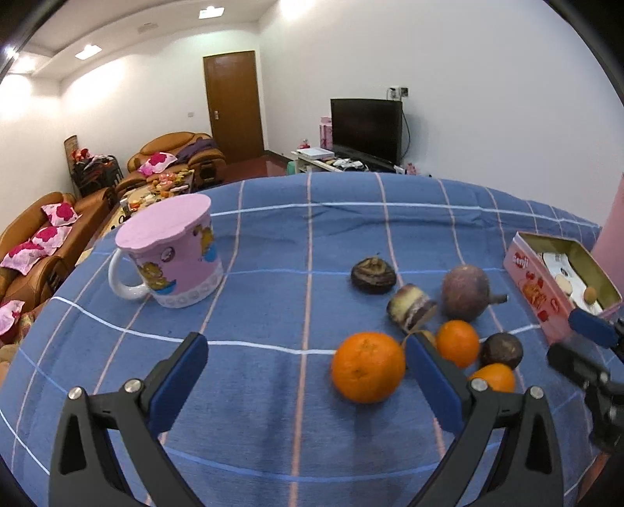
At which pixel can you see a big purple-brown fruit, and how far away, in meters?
(465,293), 0.157 meters

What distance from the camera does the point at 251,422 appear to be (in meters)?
0.125

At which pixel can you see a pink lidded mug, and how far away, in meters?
(175, 257), 0.179 meters

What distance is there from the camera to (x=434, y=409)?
0.070m

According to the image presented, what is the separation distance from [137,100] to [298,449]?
443.1 centimetres

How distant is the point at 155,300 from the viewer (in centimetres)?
21.8

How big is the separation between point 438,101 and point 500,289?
56.00 inches

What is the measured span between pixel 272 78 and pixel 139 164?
239.1cm

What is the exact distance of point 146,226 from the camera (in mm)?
180

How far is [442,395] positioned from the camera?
0.067 metres

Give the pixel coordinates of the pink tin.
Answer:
(526, 281)

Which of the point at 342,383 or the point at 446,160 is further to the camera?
the point at 446,160

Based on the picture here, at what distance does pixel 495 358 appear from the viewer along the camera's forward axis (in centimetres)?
12.5

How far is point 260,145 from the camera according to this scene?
3906mm

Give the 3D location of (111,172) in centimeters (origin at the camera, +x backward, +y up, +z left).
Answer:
(-249.7, 141.7, 290.4)

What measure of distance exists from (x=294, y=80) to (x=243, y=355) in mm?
3263

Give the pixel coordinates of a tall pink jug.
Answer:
[614,233]

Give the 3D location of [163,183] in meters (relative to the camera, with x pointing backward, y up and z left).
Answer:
(-1.586, 0.670, 1.127)

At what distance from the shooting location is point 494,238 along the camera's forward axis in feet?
0.809

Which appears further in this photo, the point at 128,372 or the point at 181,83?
the point at 181,83

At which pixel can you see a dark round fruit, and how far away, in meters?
[500, 350], 0.125 meters

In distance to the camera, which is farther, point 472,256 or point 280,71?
point 280,71
